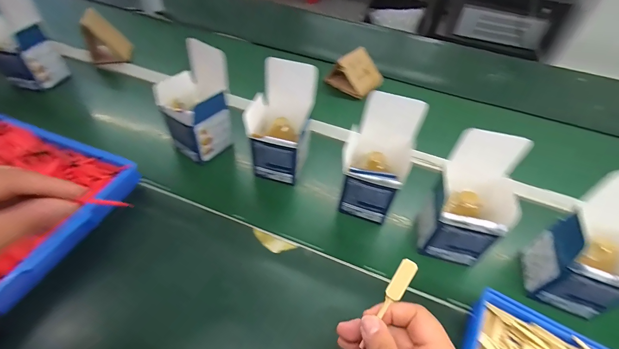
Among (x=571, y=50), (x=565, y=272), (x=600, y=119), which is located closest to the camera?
(x=565, y=272)

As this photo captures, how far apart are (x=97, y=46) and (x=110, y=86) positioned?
0.101 m

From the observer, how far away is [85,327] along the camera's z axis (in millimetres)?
377

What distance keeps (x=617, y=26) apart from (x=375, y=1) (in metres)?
1.388

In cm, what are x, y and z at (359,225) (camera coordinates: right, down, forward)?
(8.4, 8.5, 49.3)

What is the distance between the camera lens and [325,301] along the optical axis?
0.398 metres

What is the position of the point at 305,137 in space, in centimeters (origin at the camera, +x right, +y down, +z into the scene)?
(-0.7, -6.8, 54.1)

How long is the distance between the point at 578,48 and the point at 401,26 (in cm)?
105.5

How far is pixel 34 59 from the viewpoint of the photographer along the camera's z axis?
615 mm

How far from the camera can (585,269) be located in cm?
34.6

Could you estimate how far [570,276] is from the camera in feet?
1.177

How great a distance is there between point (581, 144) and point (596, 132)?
0.127ft

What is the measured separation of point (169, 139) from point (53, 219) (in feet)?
1.098

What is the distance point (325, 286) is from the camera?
40.8 cm

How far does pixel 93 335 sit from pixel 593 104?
1.129 meters

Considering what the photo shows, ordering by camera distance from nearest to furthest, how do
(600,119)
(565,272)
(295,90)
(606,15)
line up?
(565,272)
(295,90)
(600,119)
(606,15)

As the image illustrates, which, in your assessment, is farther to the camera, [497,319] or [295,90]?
[295,90]

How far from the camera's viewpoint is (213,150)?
1.809 ft

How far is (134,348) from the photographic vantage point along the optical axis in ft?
1.217

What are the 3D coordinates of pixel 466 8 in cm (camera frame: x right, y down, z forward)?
(90.5, -95.6, 170.3)

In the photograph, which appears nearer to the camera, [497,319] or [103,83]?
[497,319]

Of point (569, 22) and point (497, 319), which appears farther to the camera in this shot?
point (569, 22)

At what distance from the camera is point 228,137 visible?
1.865ft
